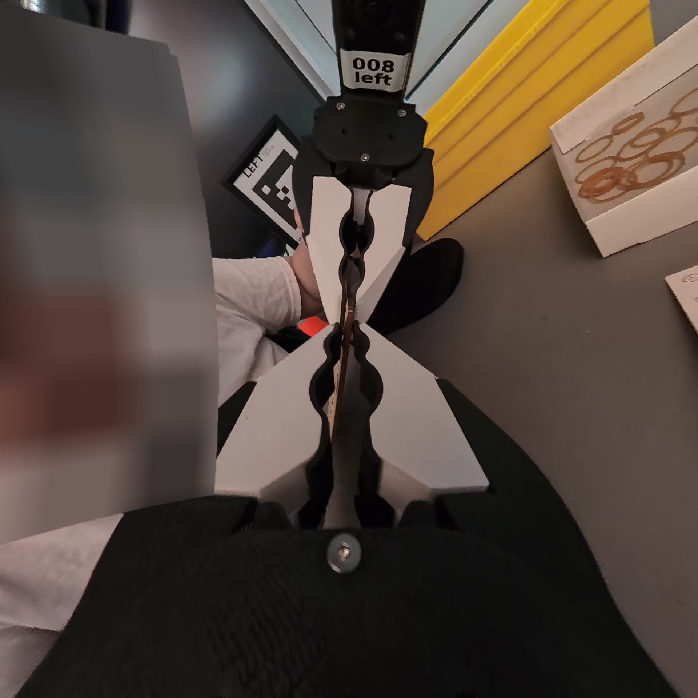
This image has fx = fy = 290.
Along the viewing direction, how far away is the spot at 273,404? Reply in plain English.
By my estimate, the spot at 273,404 is 86 mm from the camera.
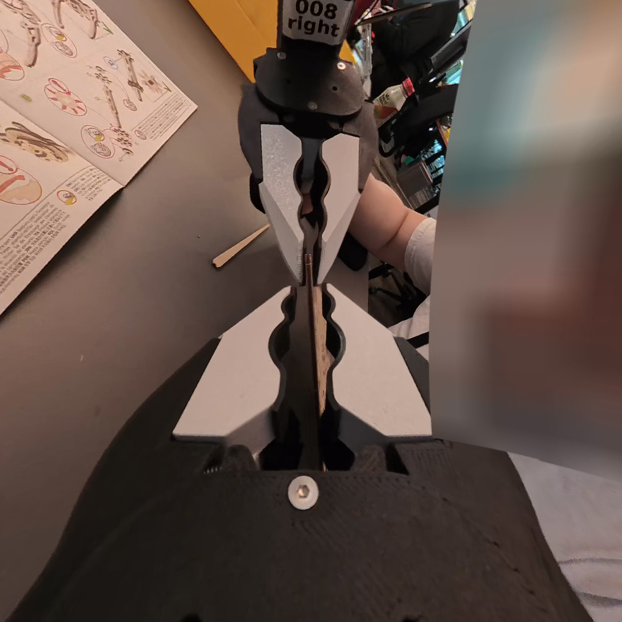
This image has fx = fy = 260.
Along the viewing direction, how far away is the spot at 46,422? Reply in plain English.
By my estimate, the spot at 46,422 is 136 mm from the camera.
